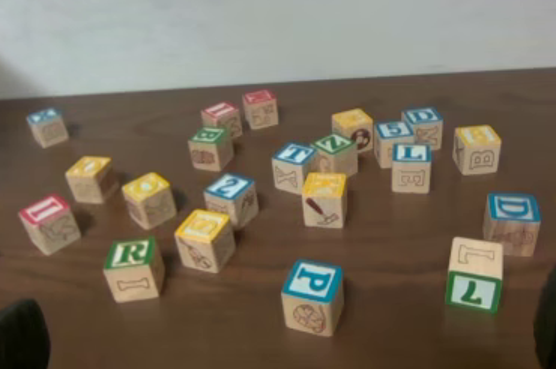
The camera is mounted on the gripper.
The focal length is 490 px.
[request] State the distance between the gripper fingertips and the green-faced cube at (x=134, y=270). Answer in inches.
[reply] 9.6
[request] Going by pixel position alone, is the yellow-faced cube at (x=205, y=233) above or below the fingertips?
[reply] above
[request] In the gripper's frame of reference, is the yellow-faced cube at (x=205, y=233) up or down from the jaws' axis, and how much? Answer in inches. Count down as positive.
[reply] 4.3
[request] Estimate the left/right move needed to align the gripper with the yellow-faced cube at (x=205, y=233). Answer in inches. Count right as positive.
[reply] -2.3
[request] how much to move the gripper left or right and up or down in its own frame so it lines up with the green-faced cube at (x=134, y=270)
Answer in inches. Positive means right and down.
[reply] (-4.0, 4.8)
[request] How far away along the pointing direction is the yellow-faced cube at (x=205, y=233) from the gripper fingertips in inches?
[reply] 8.3
